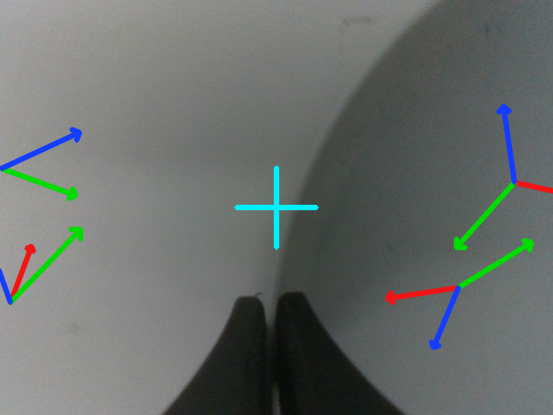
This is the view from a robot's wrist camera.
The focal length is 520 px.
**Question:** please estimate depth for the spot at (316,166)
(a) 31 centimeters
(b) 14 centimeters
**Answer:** b

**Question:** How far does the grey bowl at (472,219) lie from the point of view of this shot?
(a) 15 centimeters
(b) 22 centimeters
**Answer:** a

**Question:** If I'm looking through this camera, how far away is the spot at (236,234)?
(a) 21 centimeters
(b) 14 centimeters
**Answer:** b

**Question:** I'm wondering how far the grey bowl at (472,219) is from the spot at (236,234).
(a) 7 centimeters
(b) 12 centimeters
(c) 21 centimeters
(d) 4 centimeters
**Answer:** a

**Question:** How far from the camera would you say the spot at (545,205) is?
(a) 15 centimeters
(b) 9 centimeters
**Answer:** a

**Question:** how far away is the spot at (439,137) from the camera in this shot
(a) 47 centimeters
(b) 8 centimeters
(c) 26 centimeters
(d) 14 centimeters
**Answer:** d

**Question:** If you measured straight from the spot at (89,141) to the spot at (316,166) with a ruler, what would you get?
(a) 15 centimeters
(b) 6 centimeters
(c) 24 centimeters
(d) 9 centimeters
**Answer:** b

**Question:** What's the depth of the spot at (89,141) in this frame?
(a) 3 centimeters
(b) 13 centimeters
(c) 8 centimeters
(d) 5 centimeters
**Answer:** b

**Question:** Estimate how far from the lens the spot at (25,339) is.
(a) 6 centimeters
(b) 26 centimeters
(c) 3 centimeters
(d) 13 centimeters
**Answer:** d

